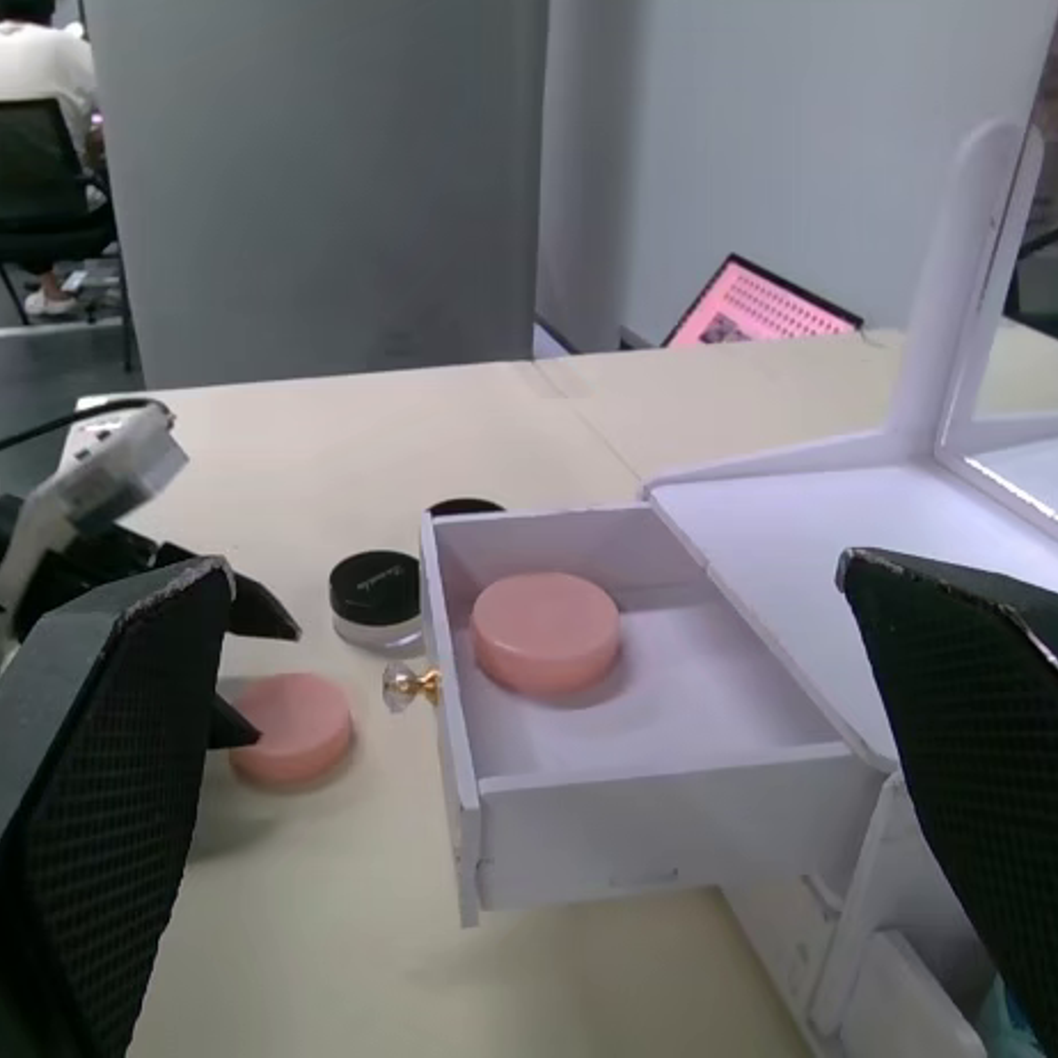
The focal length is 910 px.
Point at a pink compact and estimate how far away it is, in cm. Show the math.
Pixel: (546, 628)
Opposite edges: (475, 636), (619, 636)
Apparent span = 619 - 475 = 144 px
Real span ≈ 4.9 cm
Depth = focal length · real span / apparent span = 910 · 4.9 / 144 = 31.0 cm
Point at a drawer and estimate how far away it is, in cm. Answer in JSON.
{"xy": [699, 772], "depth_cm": 21.8}
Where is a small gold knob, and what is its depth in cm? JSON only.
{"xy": [404, 685], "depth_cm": 29.0}
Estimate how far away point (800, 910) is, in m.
0.254
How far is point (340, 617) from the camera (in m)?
0.433
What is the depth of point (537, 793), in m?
0.215
